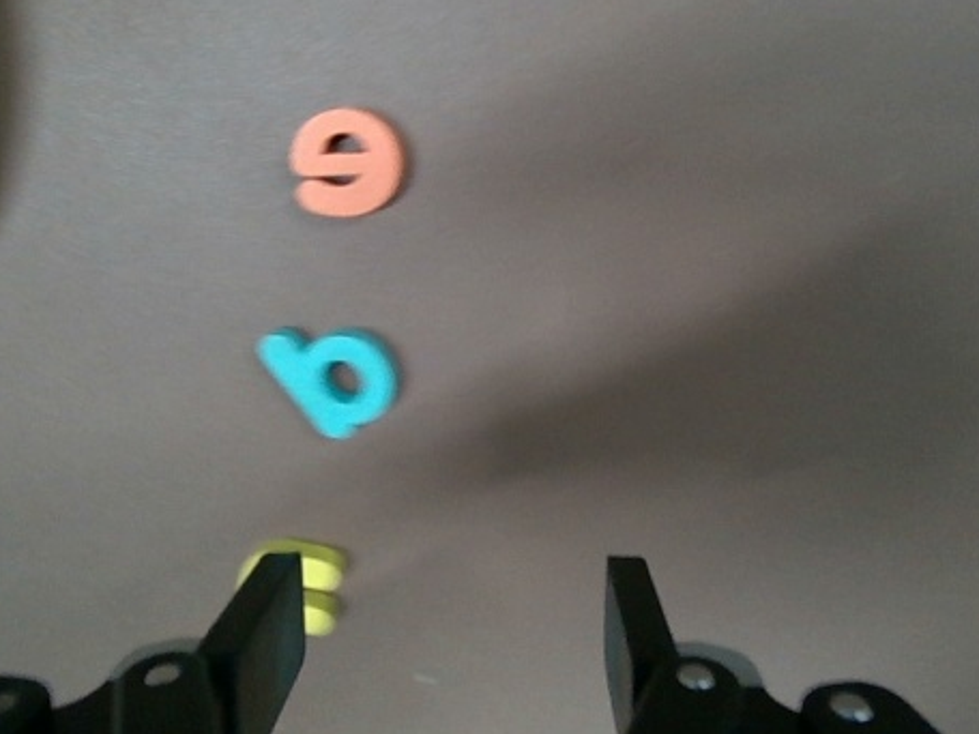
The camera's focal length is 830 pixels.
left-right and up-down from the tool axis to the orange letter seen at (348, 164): 1.1 inches to the left / 3.4 inches up
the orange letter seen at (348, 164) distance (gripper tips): 4.0 inches
